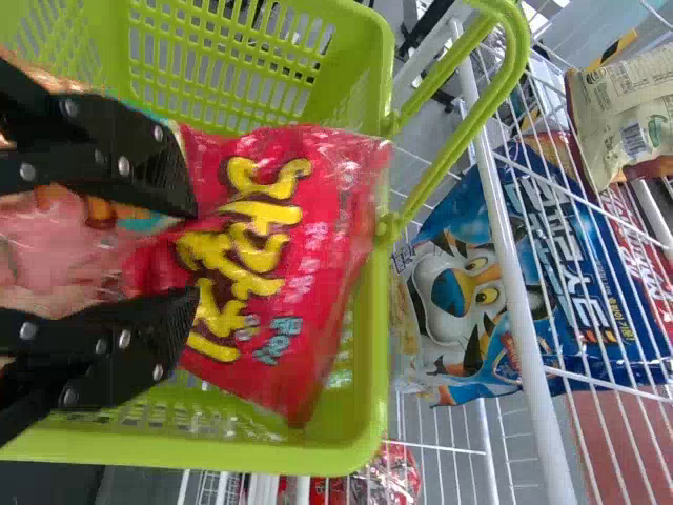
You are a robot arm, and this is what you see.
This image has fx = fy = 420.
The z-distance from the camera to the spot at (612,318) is 368mm.
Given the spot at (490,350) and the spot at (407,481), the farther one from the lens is the spot at (407,481).
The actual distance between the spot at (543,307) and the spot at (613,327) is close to 59mm.
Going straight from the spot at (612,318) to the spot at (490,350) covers 110mm.
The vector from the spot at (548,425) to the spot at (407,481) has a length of 373mm.
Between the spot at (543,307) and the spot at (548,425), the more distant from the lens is the spot at (543,307).
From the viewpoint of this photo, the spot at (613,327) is 365mm away.
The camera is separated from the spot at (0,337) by 87mm.
